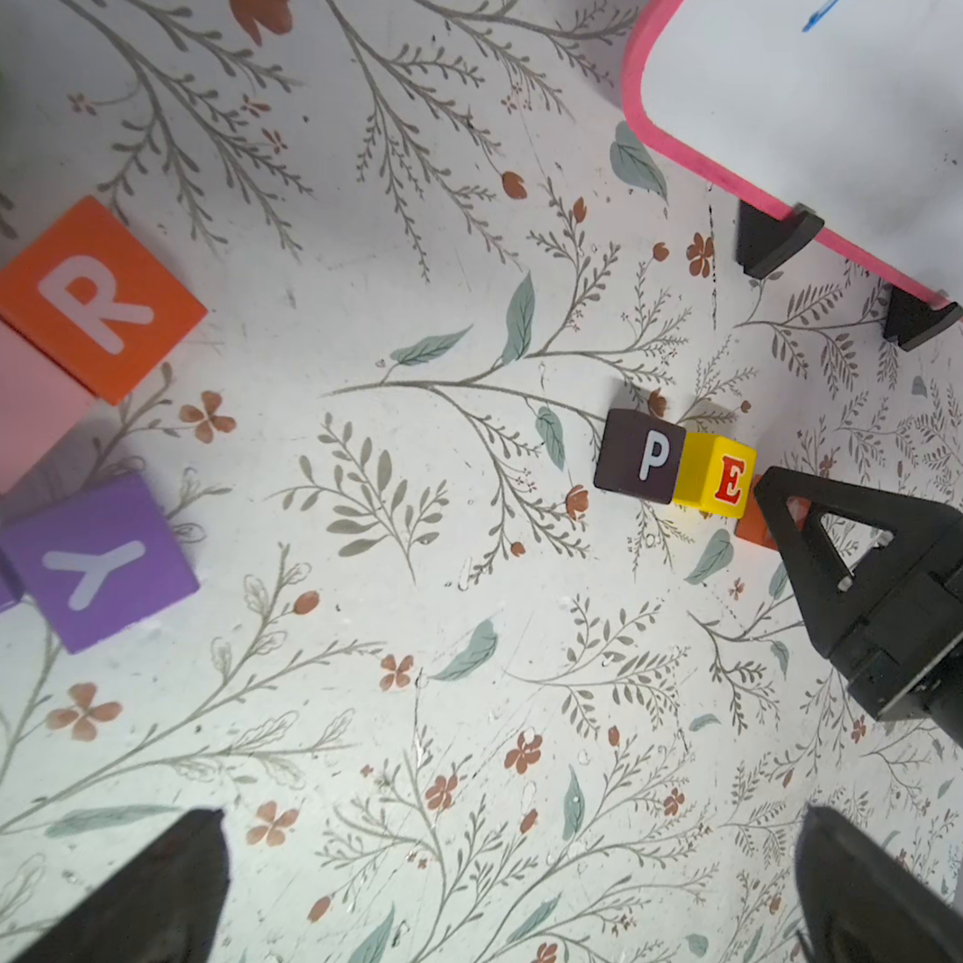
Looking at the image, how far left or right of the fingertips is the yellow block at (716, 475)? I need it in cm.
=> 7.7 cm to the right.
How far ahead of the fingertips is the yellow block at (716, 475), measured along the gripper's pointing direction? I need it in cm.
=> 15.7 cm.
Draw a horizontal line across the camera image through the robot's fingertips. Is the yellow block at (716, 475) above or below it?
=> Above.
